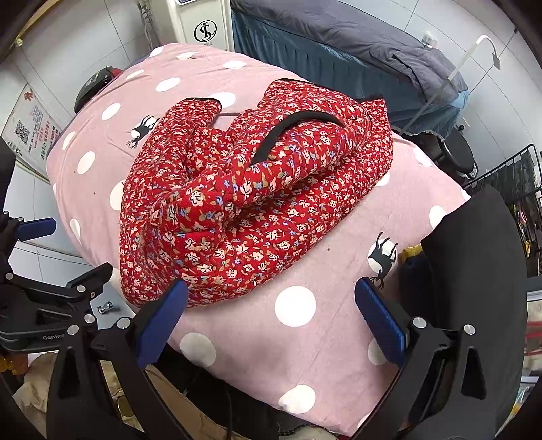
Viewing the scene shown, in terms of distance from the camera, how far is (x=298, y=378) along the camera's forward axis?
23.8 cm

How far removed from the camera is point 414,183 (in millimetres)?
347

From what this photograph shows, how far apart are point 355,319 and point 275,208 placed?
0.211m

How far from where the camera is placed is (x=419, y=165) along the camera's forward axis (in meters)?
0.364

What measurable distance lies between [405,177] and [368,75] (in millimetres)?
716

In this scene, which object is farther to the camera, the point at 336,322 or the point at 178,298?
the point at 336,322

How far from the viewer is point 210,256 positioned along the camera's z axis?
158 mm

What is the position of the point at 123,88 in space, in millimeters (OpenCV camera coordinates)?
(-478, -434, 446)

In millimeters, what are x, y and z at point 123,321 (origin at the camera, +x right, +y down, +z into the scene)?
(-65, 44, 67)

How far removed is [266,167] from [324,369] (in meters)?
0.287

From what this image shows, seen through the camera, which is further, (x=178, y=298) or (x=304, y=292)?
(x=304, y=292)

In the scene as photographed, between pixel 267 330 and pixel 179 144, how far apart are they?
0.277m

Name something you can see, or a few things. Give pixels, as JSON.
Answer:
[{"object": "dark cloth", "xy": [474, 254]}, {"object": "black wire rack", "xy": [508, 176]}]

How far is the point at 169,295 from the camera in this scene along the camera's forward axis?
93mm

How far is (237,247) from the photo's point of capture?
0.596ft

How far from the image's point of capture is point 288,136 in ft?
0.570

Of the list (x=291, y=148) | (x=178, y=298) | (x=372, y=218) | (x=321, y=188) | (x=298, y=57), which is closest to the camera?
(x=178, y=298)

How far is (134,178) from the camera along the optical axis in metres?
0.232
